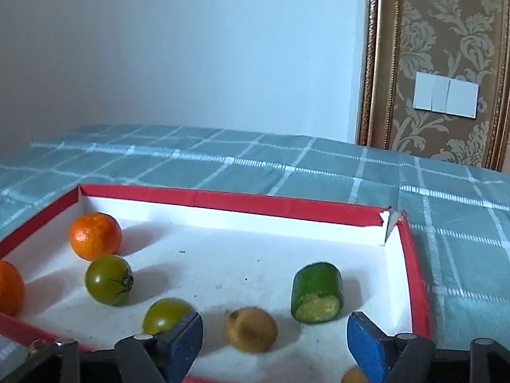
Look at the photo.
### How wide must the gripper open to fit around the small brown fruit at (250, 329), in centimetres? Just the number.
3.0

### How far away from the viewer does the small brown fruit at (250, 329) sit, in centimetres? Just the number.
19.2

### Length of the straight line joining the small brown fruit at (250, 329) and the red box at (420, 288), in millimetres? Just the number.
106

